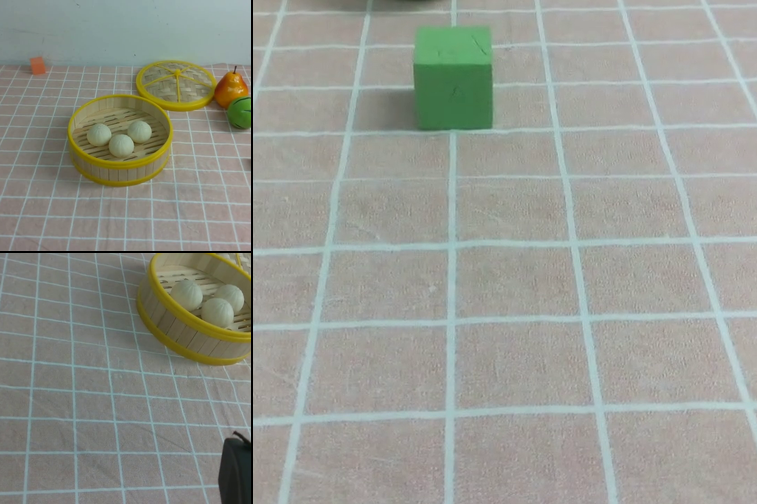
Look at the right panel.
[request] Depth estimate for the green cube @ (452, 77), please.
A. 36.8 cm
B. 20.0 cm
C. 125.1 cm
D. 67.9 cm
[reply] A. 36.8 cm
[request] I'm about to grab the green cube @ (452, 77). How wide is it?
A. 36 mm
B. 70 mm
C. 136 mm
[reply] A. 36 mm
